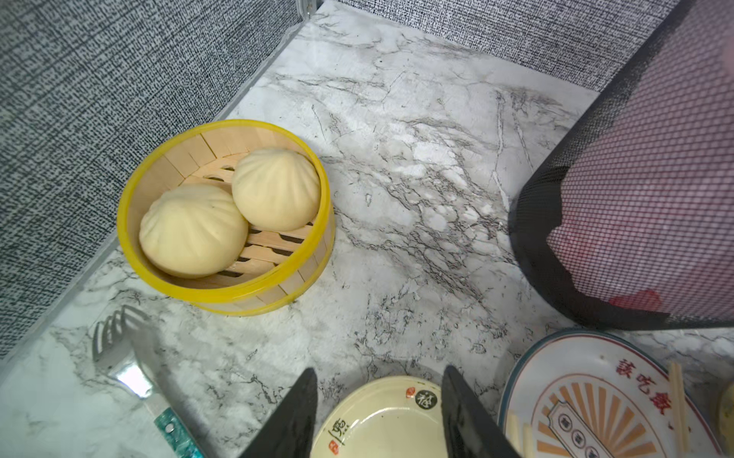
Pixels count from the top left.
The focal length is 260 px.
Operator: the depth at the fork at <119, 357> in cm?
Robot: Roughly 20.4 centimeters
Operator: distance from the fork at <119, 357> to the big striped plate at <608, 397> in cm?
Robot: Roughly 41.6 centimeters
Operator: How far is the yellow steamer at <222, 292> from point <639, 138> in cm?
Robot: Roughly 28.8 centimeters
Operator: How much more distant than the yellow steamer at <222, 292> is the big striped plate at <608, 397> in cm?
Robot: Roughly 5.5 centimeters
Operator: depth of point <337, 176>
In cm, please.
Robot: Roughly 29.7 centimeters
